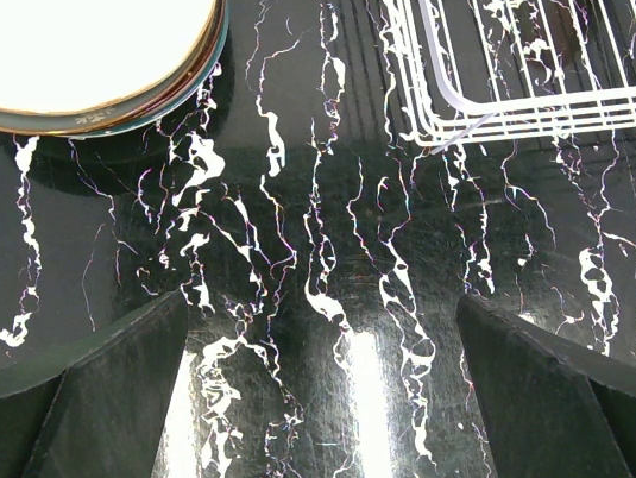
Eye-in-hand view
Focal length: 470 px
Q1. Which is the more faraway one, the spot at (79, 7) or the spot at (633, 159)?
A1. The spot at (633, 159)

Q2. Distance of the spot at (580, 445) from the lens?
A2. 0.078 m

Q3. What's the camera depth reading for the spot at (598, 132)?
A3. 0.389 m

